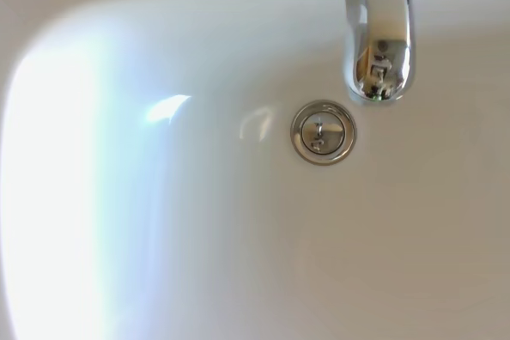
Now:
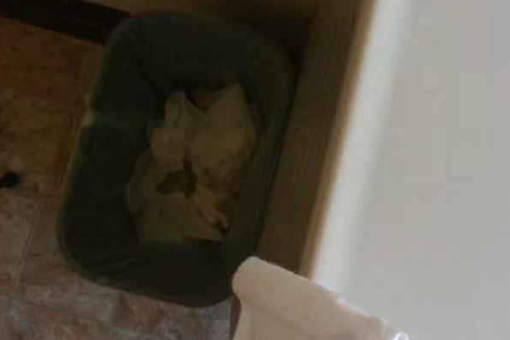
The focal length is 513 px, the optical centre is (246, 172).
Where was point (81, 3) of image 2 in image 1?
out of view
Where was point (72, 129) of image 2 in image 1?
out of view
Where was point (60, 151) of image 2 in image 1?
out of view
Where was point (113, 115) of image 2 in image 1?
out of view
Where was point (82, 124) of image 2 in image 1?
out of view
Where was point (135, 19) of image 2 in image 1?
out of view
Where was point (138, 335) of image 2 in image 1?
out of view
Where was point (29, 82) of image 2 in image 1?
out of view
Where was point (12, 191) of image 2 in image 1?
out of view
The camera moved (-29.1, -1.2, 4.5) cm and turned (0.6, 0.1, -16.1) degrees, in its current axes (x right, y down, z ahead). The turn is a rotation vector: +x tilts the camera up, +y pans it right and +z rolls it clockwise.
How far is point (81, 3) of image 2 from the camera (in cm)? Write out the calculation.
Match in image 1: out of view, so can't triangulate
Estimated depth ≈ 101.5 cm
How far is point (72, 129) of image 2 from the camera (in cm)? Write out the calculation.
Match in image 1: out of view, so can't triangulate
Estimated depth ≈ 107.3 cm
